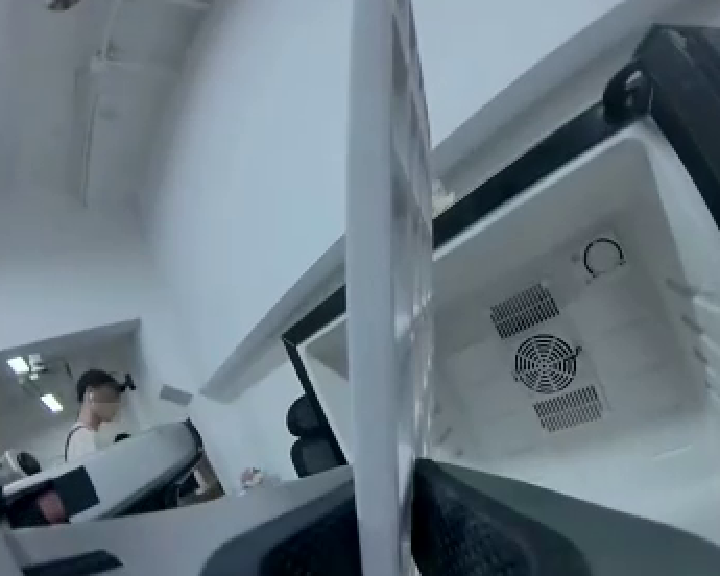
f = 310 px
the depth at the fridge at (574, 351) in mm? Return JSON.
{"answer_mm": 314}
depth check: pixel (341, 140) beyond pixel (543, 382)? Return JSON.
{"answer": true}
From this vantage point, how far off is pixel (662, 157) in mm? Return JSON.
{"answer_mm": 115}
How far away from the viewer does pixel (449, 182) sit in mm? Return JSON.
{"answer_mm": 685}
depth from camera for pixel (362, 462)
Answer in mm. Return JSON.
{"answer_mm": 72}
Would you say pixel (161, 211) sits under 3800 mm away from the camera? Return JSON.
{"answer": true}
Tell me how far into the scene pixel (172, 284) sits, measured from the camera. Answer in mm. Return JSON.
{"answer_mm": 1808}
